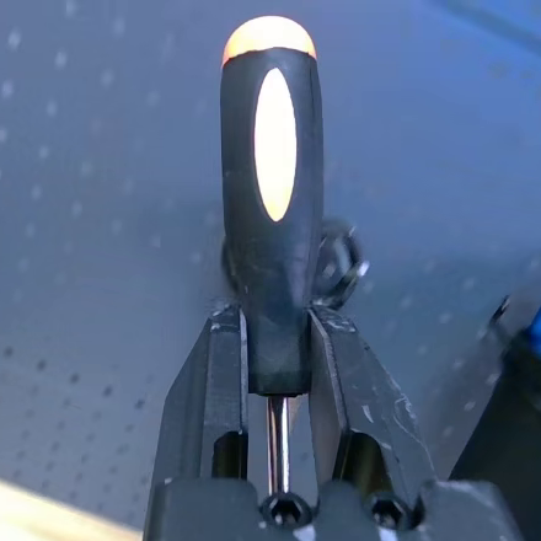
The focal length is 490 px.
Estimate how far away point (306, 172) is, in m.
0.112
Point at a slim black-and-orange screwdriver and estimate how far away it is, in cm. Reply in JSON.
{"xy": [269, 186], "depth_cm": 11.2}
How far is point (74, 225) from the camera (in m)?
0.283
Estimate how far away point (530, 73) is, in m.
0.223
